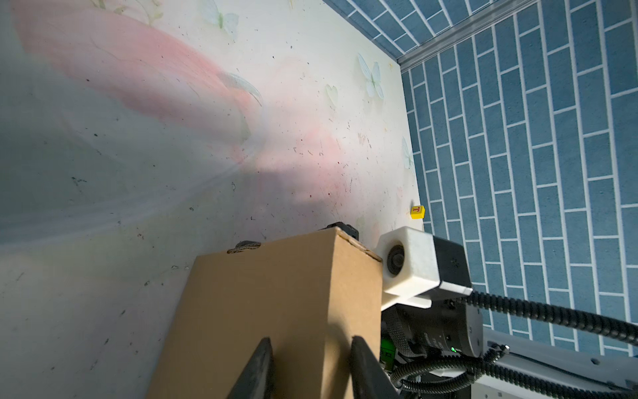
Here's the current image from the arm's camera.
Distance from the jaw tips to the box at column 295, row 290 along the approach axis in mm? 19 millimeters
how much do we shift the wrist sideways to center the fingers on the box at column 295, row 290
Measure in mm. left 6 millimeters
